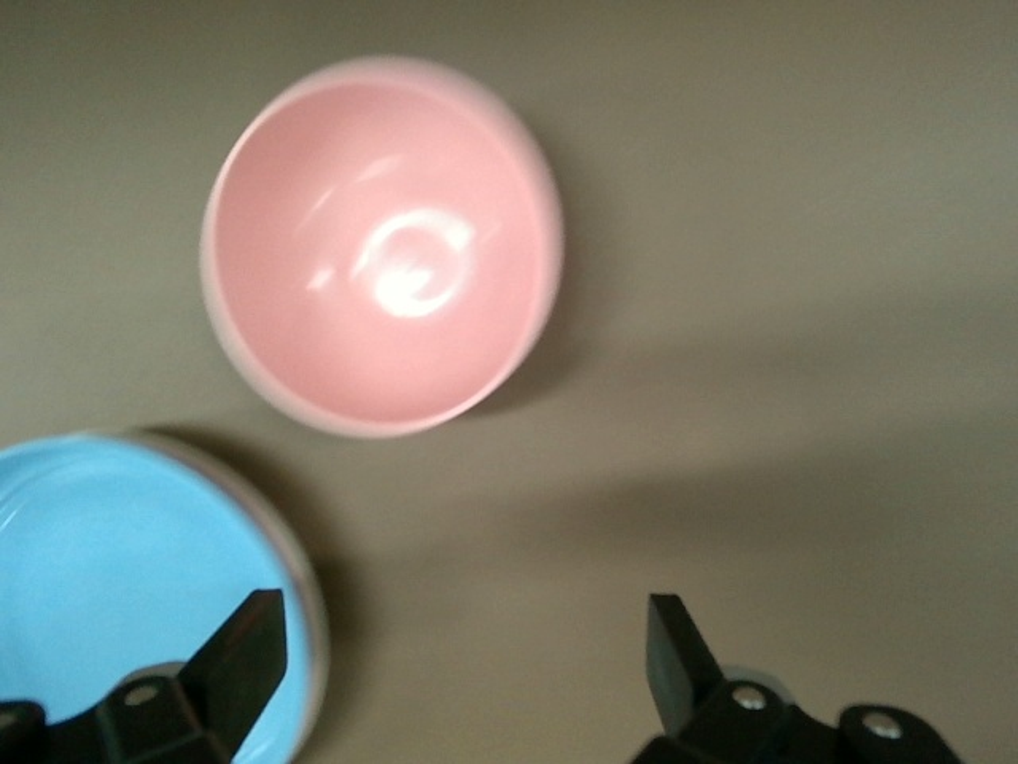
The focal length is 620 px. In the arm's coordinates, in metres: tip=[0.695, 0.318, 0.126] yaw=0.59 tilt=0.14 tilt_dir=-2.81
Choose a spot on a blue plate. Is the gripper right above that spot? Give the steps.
Blue plate: pixel (129, 556)
Going straight down, the gripper lands at: (523, 491)
Error right in the image ≈ -0.193 m
Error up in the image ≈ -0.033 m
Image right, in the arm's axes = (cos(yaw), sin(yaw)) = (cos(0.59), sin(0.59)) = (0.831, 0.556)
Image up, in the arm's axes = (-sin(yaw), cos(yaw)) = (-0.556, 0.831)
Move = error right × image right + error up × image up = -0.193 × (0.831, 0.556) + (-0.033) × (-0.556, 0.831) = (-0.142, -0.135) m
Goal = tip + move = (0.695, 0.318) + (-0.142, -0.135) = (0.553, 0.183) m
Distance to move = √((-0.142)² + (-0.135)²) = 0.196 m
Lined up (within 0.02 m)? 0.196 ≥ 0.02, so no
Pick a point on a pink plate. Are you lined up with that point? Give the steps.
Pink plate: pixel (384, 231)
Going straight down, the gripper lands at: (523, 491)
Error right in the image ≈ -0.057 m
Error up in the image ≈ 0.118 m
Image right, in the arm's axes = (cos(yaw), sin(yaw)) = (cos(0.59), sin(0.59)) = (0.831, 0.556)
Image up, in the arm's axes = (-sin(yaw), cos(yaw)) = (-0.556, 0.831)
Move = error right × image right + error up × image up = -0.057 × (0.831, 0.556) + 0.118 × (-0.556, 0.831) = (-0.113, 0.066) m
Goal = tip + move = (0.695, 0.318) + (-0.113, 0.066) = (0.582, 0.384) m
Distance to move = √((-0.113)² + 0.066²) = 0.131 m
Lined up (within 0.02 m)? 0.131 ≥ 0.02, so no
